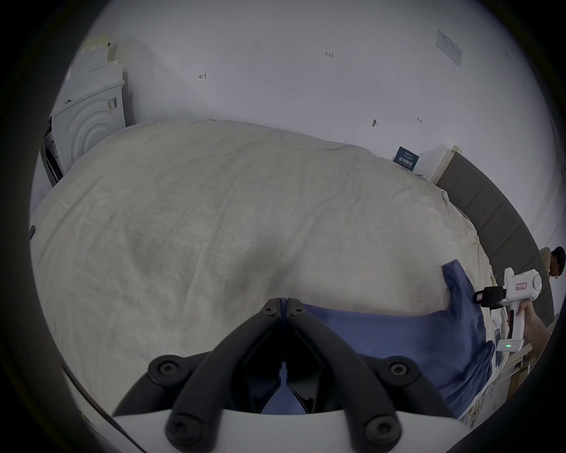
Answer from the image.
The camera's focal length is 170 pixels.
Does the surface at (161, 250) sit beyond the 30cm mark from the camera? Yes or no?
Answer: no
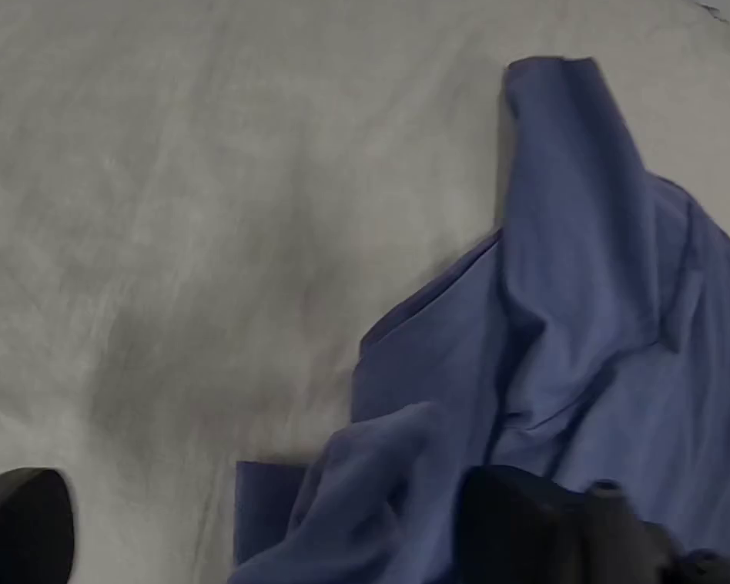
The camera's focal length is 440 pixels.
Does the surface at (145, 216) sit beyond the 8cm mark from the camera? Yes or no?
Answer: yes
